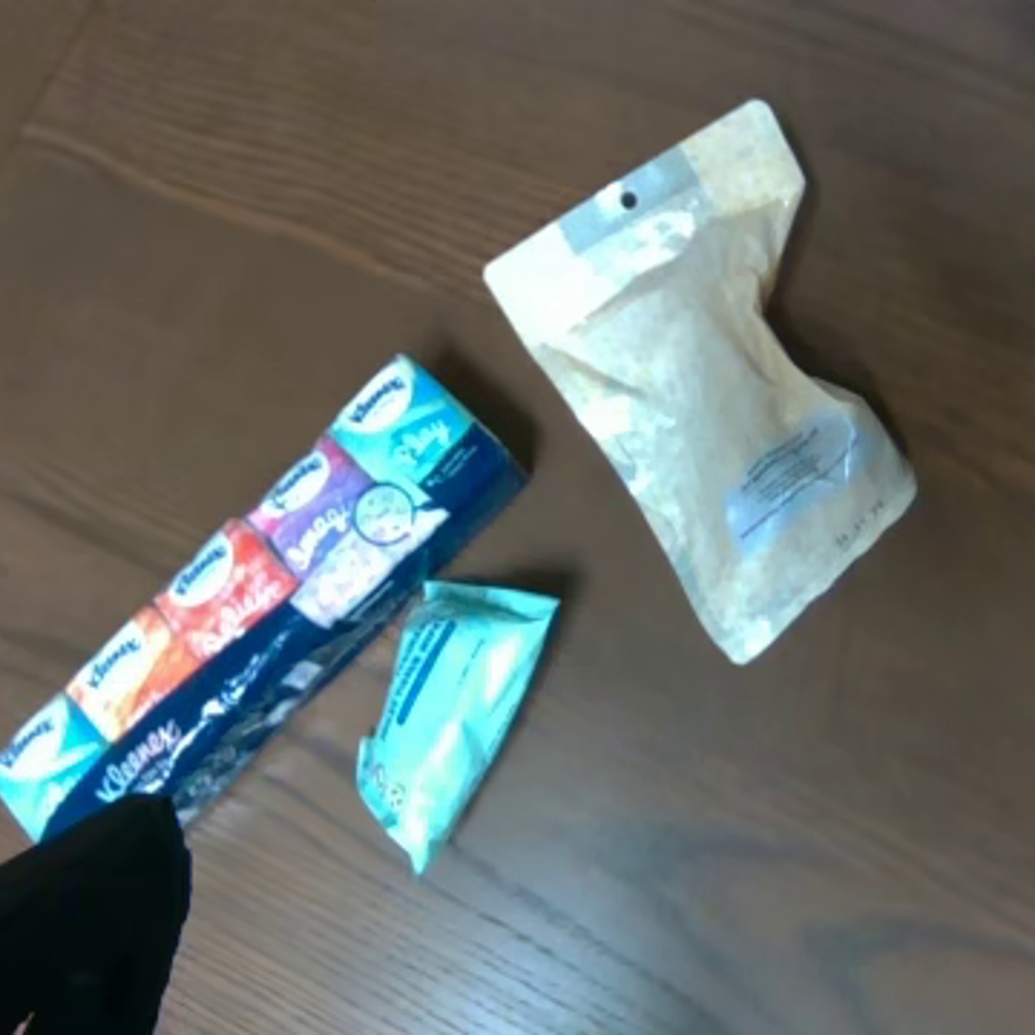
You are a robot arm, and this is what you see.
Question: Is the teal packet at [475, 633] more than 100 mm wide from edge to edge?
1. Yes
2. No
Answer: 2

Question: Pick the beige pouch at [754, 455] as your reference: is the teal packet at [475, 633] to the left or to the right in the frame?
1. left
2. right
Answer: 1

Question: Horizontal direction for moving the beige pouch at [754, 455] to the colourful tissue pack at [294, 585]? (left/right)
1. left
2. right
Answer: 1

